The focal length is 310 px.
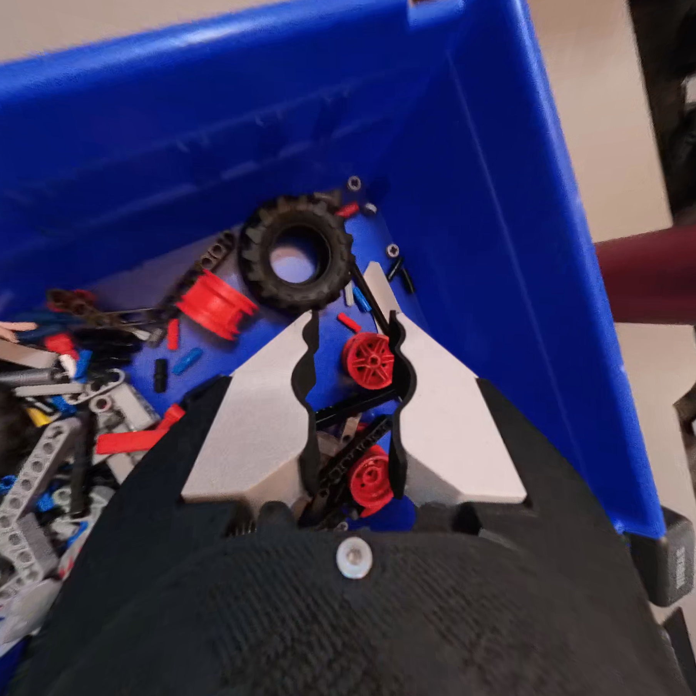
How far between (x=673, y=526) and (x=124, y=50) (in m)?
0.426

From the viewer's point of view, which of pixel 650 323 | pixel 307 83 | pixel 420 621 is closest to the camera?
pixel 420 621

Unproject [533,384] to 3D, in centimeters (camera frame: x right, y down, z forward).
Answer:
(8.9, 1.7, 14.5)

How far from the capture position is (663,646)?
0.146 ft

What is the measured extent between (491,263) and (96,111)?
134mm

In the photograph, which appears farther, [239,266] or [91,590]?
[239,266]

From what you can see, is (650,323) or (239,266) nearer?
(239,266)

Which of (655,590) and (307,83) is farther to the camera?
(655,590)

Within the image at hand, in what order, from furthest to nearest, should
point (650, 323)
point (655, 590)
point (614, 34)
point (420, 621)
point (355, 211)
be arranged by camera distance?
point (655, 590) → point (614, 34) → point (650, 323) → point (355, 211) → point (420, 621)

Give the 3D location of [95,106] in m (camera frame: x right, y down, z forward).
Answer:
(-0.053, -0.051, 0.066)

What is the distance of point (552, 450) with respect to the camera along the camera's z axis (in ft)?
0.233

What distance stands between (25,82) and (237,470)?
0.084m

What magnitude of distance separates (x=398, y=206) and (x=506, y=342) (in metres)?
0.090

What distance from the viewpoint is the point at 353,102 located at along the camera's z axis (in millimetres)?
105

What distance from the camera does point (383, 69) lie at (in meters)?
0.096

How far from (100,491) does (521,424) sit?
0.567 ft

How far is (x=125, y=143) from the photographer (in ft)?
0.256

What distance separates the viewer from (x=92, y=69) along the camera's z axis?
0.060 metres

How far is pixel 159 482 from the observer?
66mm

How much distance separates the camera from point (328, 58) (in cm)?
8.1

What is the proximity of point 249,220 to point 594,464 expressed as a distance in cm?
18.7

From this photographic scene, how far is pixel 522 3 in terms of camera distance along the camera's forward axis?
0.268ft

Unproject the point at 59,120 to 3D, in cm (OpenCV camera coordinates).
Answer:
(-6.0, -4.8, 6.5)
